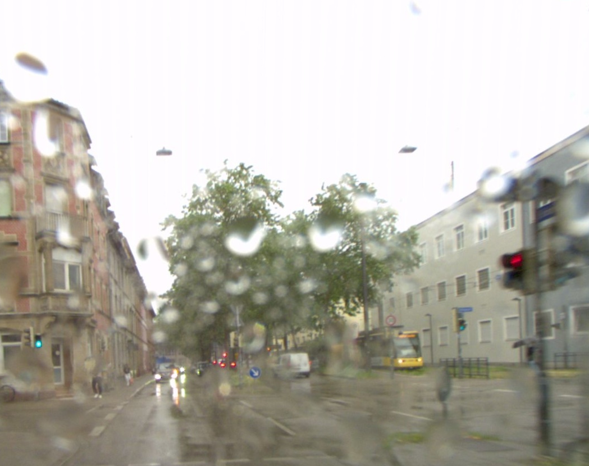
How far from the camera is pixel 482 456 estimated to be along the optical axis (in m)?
8.35

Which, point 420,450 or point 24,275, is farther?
point 24,275

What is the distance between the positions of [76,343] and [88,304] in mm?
1911

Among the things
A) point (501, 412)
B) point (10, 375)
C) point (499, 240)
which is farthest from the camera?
point (499, 240)

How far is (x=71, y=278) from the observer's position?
21.8 metres

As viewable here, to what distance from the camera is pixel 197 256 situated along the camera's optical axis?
34297 millimetres

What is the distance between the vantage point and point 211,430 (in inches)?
427

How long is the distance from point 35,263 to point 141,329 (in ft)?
139

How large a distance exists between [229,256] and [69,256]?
17.8m

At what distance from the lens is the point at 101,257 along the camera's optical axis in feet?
102

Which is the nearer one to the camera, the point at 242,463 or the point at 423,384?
the point at 242,463

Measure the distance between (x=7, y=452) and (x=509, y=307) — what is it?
37129mm

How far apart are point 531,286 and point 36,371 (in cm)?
1862

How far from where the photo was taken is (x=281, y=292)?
4855cm

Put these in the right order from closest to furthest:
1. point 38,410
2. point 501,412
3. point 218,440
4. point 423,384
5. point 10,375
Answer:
point 218,440 < point 501,412 < point 38,410 < point 10,375 < point 423,384

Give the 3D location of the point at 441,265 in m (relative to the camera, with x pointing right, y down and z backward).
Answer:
(11.80, 3.12, -48.70)

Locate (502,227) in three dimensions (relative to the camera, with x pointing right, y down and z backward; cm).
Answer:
(1363, 16, -4109)

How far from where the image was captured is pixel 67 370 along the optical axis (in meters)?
21.6

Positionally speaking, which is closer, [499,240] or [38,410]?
[38,410]

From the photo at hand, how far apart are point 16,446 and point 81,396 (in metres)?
13.3

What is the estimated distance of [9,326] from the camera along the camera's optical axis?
19858 millimetres

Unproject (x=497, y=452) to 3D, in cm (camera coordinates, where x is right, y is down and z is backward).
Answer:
(323, 356, -869)

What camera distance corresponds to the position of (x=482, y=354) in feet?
137
